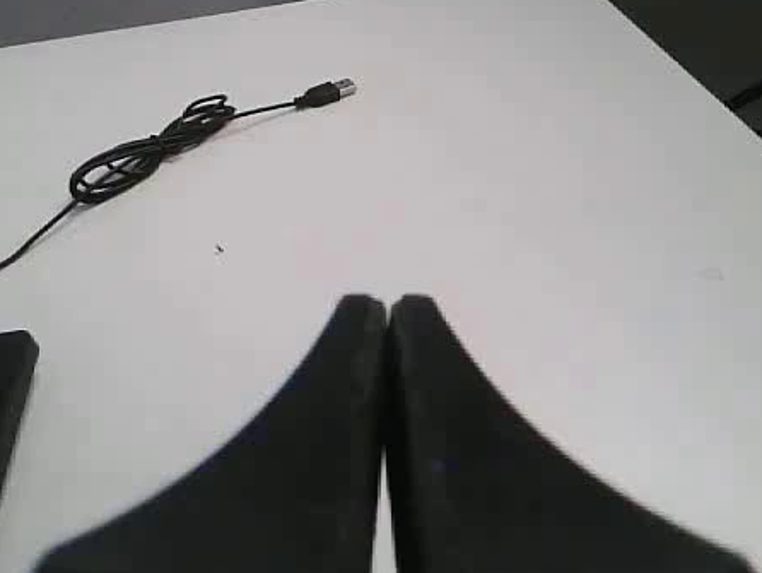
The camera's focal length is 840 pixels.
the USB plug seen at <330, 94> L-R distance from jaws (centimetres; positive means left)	+2.5
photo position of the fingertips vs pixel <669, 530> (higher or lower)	higher
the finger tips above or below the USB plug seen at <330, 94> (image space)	below
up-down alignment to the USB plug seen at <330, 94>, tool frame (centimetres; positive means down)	+6.8
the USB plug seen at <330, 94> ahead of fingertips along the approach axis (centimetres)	40.3
